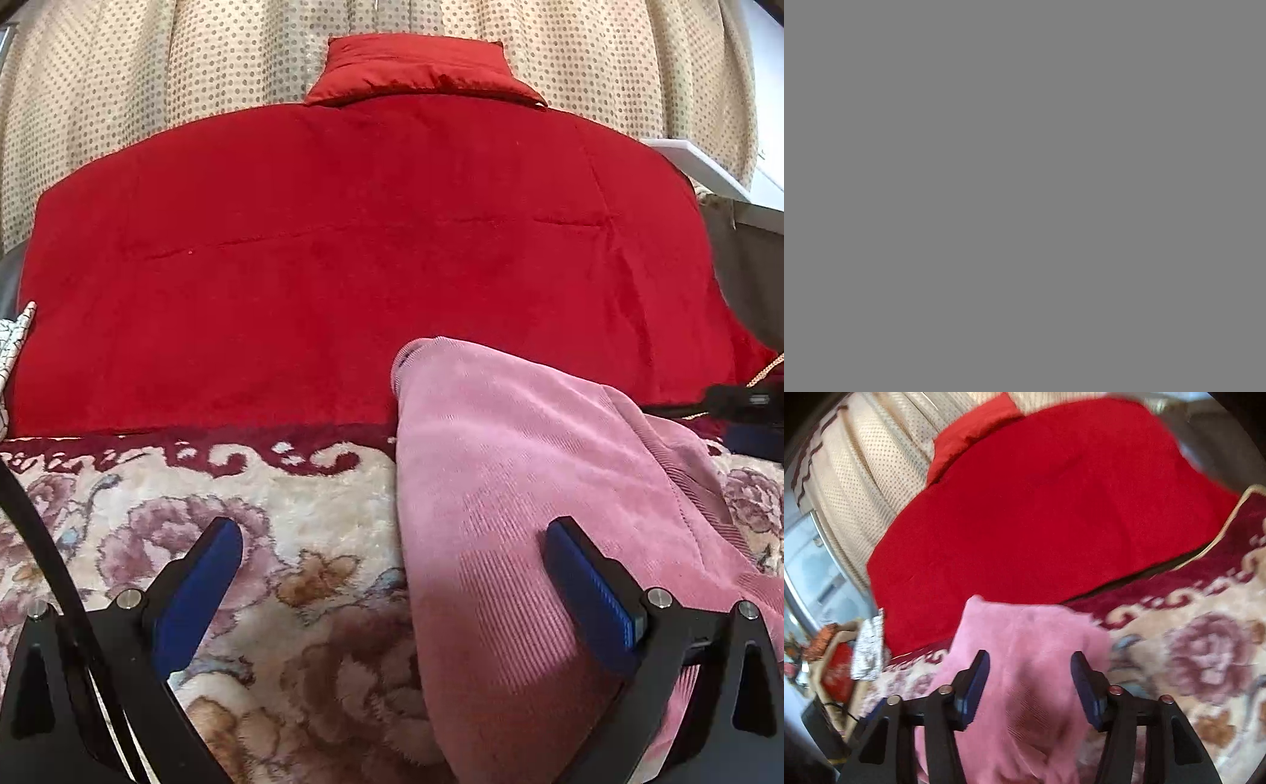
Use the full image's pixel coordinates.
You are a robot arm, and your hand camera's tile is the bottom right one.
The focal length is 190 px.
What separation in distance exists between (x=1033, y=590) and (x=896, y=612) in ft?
1.993

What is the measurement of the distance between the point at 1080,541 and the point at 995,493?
24.4 centimetres

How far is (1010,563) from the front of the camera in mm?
408

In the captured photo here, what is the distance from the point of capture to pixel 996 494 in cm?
39.4

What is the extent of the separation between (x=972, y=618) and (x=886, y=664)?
72.0cm

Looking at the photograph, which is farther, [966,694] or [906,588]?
[906,588]

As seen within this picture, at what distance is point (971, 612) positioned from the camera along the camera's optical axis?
0.279 meters

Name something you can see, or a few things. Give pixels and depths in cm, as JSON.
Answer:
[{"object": "garment", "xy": [1025, 633], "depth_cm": 20.2}]

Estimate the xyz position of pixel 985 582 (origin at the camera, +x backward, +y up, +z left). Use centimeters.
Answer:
(-44.0, 5.3, 10.4)

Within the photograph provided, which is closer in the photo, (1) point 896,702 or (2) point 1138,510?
(1) point 896,702

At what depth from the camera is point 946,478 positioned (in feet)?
1.452

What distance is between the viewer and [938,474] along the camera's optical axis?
0.449 metres

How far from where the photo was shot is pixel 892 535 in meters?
0.585

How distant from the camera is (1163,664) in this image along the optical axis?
0.167 meters

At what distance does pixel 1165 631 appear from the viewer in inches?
7.70

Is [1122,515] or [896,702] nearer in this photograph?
[896,702]

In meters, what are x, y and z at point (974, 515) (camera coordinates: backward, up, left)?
(-0.427, 0.231, 0.142)

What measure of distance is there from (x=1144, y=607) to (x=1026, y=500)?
325 millimetres
